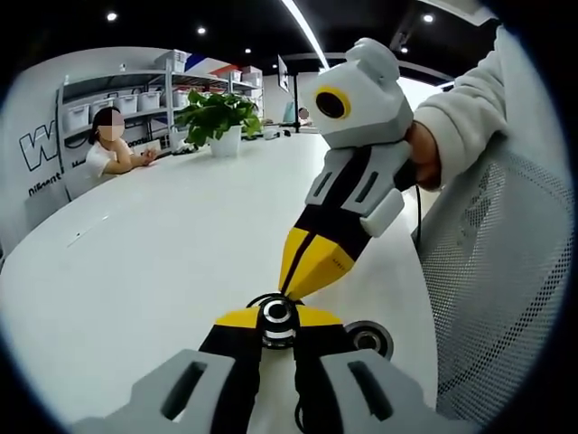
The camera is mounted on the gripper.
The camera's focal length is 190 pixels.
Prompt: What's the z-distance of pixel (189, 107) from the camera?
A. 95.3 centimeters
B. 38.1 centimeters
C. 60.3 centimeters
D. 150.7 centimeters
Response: C

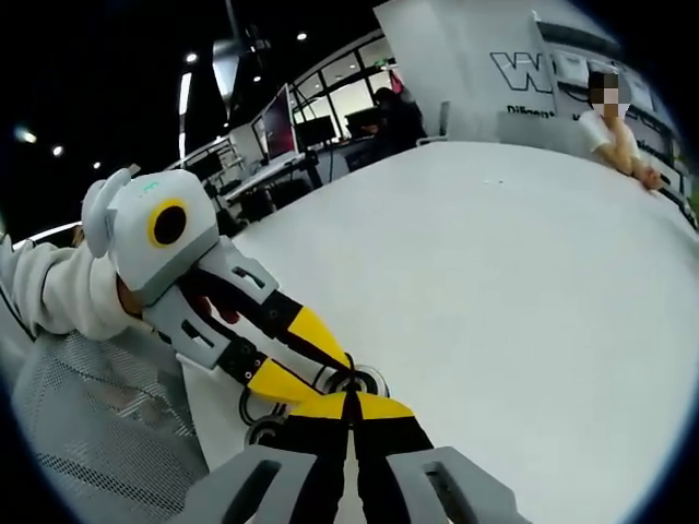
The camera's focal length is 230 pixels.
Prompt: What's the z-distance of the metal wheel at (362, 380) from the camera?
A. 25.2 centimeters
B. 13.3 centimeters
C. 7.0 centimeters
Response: B

